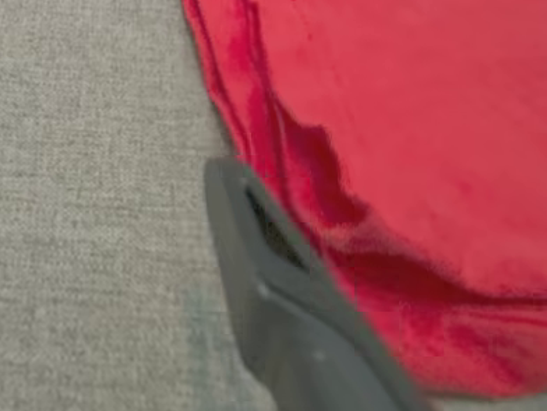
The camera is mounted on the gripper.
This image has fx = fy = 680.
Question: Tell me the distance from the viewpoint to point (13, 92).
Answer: About 0.15 m

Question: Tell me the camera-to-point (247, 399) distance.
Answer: About 0.12 m

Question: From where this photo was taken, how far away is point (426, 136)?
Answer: About 0.15 m

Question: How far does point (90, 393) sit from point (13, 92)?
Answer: About 0.07 m

